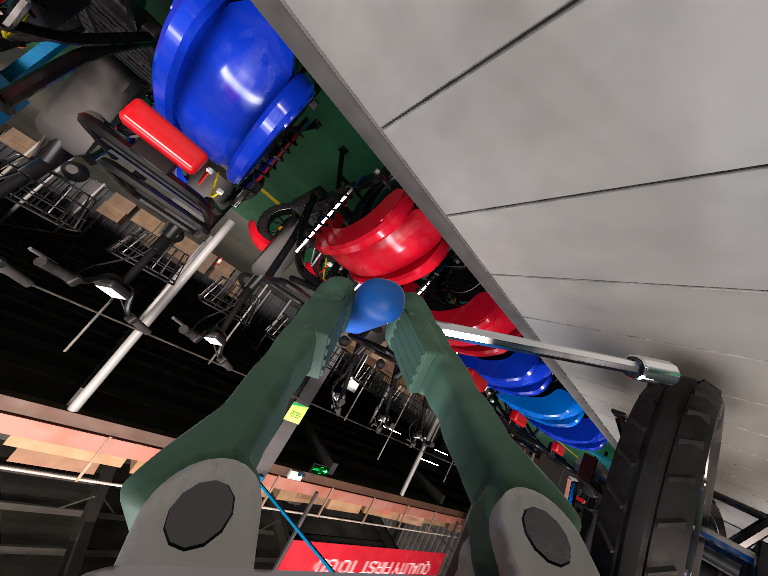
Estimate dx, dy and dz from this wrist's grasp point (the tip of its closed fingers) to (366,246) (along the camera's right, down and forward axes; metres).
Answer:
(-0.034, -0.109, 0.507)

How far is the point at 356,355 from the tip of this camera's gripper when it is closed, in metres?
1.931

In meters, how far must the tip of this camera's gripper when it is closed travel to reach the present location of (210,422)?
0.084

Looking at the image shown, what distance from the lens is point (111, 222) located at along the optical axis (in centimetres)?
1368.0

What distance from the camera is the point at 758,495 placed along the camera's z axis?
30.14 inches

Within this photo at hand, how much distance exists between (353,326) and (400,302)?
0.184ft

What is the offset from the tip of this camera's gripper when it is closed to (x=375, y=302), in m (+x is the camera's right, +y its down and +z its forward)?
(0.003, -0.006, -0.032)

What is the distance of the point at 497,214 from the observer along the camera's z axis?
1.164 feet

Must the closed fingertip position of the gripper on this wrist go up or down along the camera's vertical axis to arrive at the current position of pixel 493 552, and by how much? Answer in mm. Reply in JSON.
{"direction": "down", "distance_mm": 43}

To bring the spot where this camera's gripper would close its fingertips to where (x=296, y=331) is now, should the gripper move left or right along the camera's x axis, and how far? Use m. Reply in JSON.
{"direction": "left", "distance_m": 0.023}

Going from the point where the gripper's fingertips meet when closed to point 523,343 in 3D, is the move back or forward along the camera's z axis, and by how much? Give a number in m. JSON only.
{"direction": "forward", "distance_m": 0.039}

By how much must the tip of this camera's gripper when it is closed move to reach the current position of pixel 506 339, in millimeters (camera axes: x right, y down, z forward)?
(84, 21, 37)

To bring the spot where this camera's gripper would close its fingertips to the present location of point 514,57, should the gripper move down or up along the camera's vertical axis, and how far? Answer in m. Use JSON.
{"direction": "up", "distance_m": 0.184}

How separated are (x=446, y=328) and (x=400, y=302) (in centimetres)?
6.9

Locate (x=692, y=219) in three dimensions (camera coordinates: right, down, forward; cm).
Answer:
(26.7, -5.9, 23.7)

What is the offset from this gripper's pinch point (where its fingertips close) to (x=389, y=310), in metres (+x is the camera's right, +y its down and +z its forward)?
(0.009, -0.003, -0.031)

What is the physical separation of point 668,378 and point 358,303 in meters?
0.229

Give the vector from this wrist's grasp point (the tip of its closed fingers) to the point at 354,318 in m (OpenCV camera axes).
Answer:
(-0.007, 0.003, -0.006)

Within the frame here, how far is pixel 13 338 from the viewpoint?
367.9 centimetres

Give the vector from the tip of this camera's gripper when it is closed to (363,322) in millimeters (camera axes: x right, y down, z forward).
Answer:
(-3, 4, -13)
